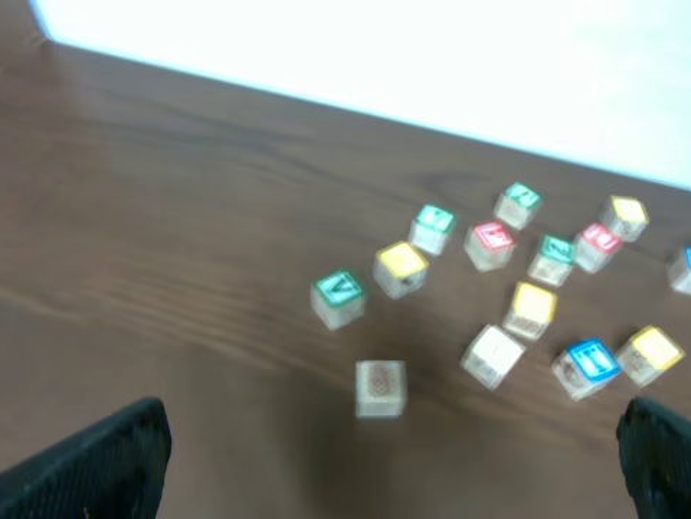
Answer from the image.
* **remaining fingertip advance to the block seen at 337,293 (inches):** 9.6
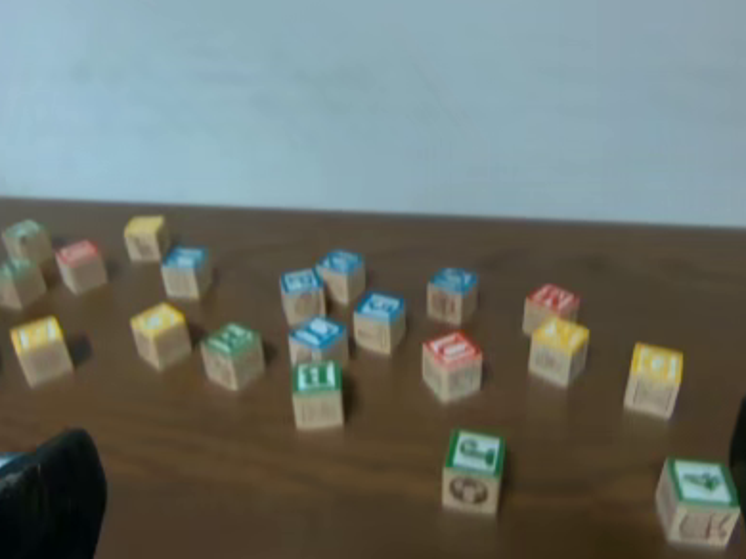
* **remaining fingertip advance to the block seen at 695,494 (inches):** 6.3
